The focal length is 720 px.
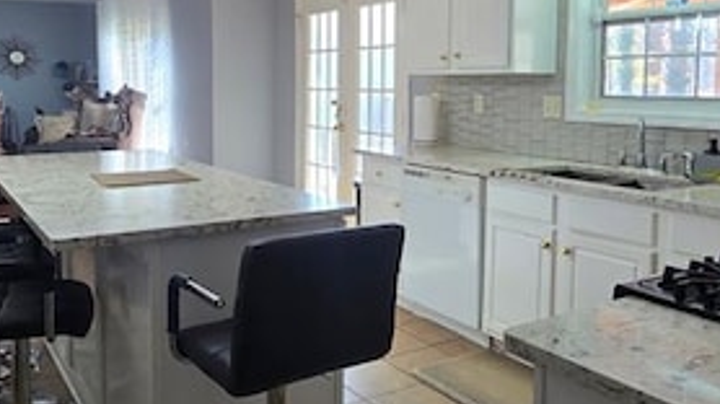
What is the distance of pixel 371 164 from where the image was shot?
415 cm

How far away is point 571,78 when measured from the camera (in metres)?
3.63

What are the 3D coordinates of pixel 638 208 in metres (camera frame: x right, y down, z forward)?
(1.00, 0.01, 2.67)

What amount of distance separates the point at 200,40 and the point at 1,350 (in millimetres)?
3532

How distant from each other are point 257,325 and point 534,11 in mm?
2537

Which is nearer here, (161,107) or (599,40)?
(599,40)

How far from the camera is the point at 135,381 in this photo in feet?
7.17

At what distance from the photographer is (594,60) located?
11.7 ft

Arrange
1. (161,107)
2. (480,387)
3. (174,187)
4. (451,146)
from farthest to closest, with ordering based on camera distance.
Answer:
(161,107) → (451,146) → (480,387) → (174,187)

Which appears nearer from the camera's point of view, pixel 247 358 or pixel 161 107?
pixel 247 358

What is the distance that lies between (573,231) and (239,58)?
384 cm

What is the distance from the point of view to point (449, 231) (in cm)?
360

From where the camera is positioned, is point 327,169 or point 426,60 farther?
point 327,169

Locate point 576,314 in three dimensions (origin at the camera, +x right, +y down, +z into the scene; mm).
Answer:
(356, 181, 1234)

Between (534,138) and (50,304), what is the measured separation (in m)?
2.63

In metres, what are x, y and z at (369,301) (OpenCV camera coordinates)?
(0.02, 0.23, 1.77)

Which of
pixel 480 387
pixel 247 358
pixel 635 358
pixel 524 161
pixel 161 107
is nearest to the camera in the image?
pixel 635 358

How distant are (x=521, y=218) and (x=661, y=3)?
118 centimetres

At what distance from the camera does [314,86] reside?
18.7 ft

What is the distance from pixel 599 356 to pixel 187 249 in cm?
127

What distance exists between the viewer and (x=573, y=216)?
2928mm

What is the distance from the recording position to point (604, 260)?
2.83 metres

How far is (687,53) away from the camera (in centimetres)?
321
